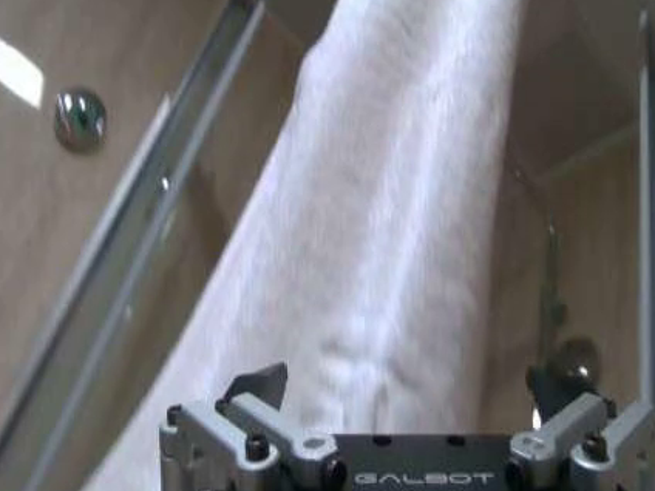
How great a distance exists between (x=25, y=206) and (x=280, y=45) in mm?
636

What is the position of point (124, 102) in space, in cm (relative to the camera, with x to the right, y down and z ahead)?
(-40.8, -21.9, 105.9)

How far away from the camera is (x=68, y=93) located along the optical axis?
3.326ft

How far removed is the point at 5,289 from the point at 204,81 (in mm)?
461

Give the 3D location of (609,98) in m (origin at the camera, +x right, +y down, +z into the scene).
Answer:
(0.636, -0.250, 1.071)

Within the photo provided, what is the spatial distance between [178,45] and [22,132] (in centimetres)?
33.2

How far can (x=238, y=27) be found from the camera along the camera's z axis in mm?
794

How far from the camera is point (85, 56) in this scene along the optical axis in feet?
3.42

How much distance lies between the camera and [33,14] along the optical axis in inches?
40.00

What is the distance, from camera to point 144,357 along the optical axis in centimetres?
99.3

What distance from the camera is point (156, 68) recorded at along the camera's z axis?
1.11 m

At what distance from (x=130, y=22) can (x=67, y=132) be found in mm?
226

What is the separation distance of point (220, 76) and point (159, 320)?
0.43 m

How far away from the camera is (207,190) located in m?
1.14

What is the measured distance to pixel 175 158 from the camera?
74.2cm

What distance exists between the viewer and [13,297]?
3.028ft

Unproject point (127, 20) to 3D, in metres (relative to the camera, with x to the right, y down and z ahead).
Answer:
(-0.417, -0.356, 1.093)
